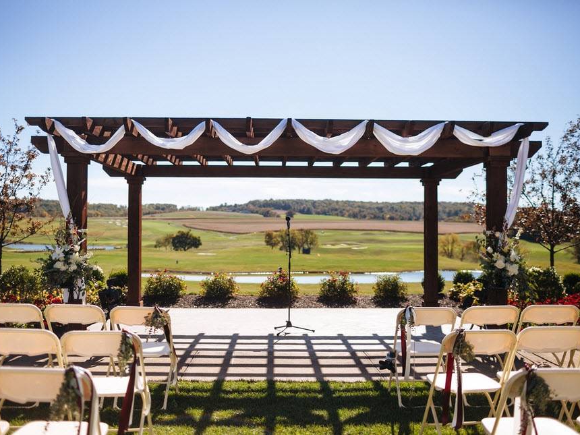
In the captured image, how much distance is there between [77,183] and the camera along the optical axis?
671 cm

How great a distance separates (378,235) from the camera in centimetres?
3566

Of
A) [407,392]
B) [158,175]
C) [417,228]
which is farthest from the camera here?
[417,228]

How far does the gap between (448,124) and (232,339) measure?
4.87 metres

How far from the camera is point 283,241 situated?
21.7 m

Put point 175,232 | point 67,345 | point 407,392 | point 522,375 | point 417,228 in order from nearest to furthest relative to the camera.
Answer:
point 522,375
point 67,345
point 407,392
point 175,232
point 417,228

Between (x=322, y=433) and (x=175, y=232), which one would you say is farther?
(x=175, y=232)

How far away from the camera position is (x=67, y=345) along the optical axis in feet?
10.3

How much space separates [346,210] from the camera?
125 feet

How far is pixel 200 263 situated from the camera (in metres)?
21.4

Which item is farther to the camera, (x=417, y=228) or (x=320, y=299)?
(x=417, y=228)

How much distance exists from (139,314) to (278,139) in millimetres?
3530

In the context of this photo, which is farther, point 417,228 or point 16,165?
point 417,228

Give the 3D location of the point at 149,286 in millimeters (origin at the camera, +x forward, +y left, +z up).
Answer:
(11228, 3802, -1859)

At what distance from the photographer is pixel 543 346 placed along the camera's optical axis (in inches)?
135

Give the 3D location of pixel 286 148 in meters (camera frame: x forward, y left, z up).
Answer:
(6.61, 0.05, 1.10)

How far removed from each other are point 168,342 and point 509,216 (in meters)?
5.46

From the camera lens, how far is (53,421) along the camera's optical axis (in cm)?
258

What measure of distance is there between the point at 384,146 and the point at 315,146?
104cm

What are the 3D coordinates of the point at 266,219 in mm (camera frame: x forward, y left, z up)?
(32112, 1794, -154)

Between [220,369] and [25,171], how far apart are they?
8879mm

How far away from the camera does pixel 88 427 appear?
2.11 meters

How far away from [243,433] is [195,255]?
2045 cm
